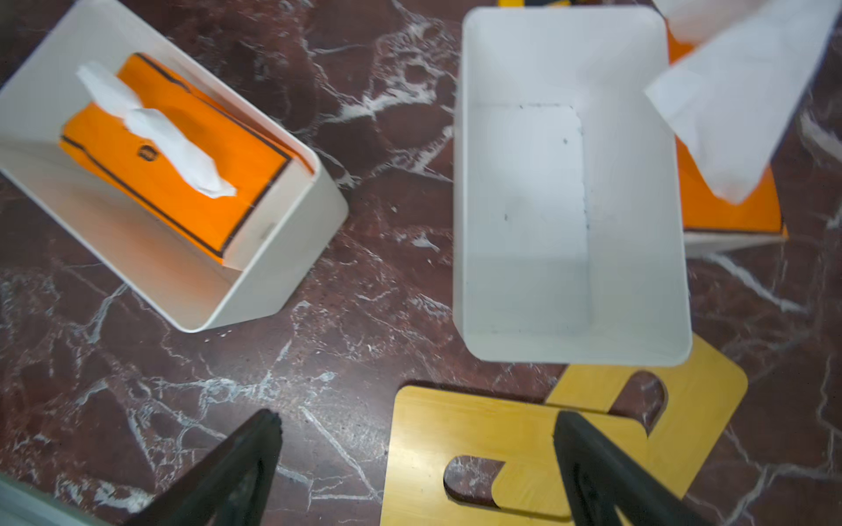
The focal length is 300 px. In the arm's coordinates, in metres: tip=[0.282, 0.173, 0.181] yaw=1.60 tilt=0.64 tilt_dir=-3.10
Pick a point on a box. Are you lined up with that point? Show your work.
Box: pixel (308, 222)
Spot straight below the gripper: (417, 356)
Offset right in the image ~ -0.076 m
Offset up in the image ~ 0.093 m
Image right, in the arm's axes = (cos(yaw), sin(yaw)) = (cos(1.60), sin(1.60)) = (-0.029, 1.000)
Image up, in the arm's axes = (-sin(yaw), cos(yaw)) = (-1.000, -0.029)
Move = offset right * image right + offset up * image up = -0.076 * (-0.029, 1.000) + 0.093 * (-1.000, -0.029) = (-0.091, -0.079) m
Target = tip + move = (0.282, 0.173) + (-0.091, -0.079) = (0.191, 0.094) m
Length of the move = sqrt((-0.091)**2 + (-0.079)**2) = 0.121 m
Lined up (within 0.02 m)? 0.121 >= 0.02, so no
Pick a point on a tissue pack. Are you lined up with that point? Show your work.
Tissue pack: pixel (226, 225)
Spot straight below the gripper: (417, 356)
Offset right in the image ~ -0.127 m
Offset up in the image ~ 0.088 m
Image right, in the arm's axes = (cos(yaw), sin(yaw)) = (cos(1.60), sin(1.60)) = (-0.029, 1.000)
Image up, in the arm's axes = (-sin(yaw), cos(yaw)) = (-1.000, -0.029)
Move = offset right * image right + offset up * image up = -0.127 * (-0.029, 1.000) + 0.088 * (-1.000, -0.029) = (-0.084, -0.130) m
Target = tip + move = (0.282, 0.173) + (-0.084, -0.130) = (0.198, 0.043) m
Length of the move = sqrt((-0.084)**2 + (-0.130)**2) = 0.155 m
Lined up (within 0.02 m)? 0.155 >= 0.02, so no
